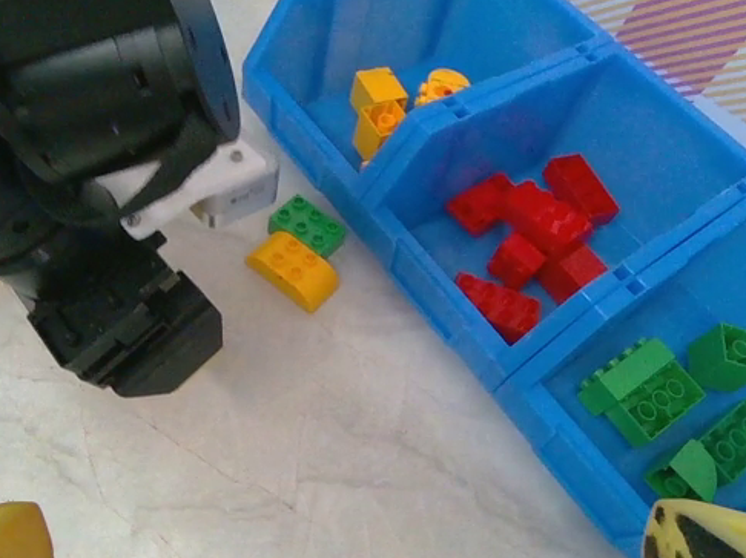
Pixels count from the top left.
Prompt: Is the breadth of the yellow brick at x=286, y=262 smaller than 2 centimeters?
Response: No

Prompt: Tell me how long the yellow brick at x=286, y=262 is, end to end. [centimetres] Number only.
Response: 5.9

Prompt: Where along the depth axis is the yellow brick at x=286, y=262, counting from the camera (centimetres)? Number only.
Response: 42.0

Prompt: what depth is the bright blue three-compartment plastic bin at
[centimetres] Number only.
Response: 36.5

